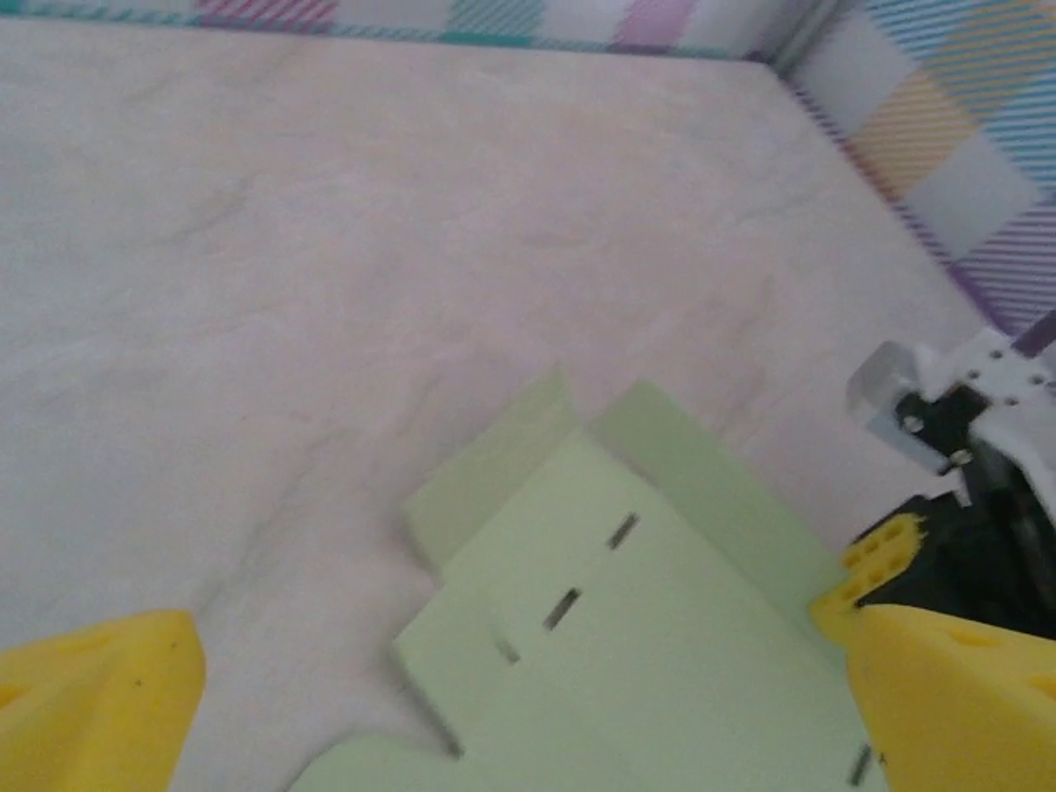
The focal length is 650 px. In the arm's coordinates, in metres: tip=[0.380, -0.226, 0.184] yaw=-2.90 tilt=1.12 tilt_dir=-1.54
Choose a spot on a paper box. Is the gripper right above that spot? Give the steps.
Paper box: at (644, 627)
Where the gripper would land: (331, 769)
Gap right in the picture ~ 0.127 m
Gap up in the picture ~ 0.059 m
Picture right, in the arm's axes = (cos(yaw), sin(yaw)) = (cos(-2.90), sin(-2.90)) = (-0.971, -0.239)
Picture up, in the arm's axes = (-sin(yaw), cos(yaw)) = (0.239, -0.971)
Move = gap right * picture right + gap up * picture up = 0.127 * (-0.971, -0.239) + 0.059 * (0.239, -0.971) = (-0.109, -0.088) m
New position = tip + move = (0.380, -0.226) + (-0.109, -0.088) = (0.271, -0.314) m
Length of the move = sqrt((-0.109)**2 + (-0.088)**2) = 0.140 m
Lined up (within 0.02 m)? 0.140 >= 0.02, so no
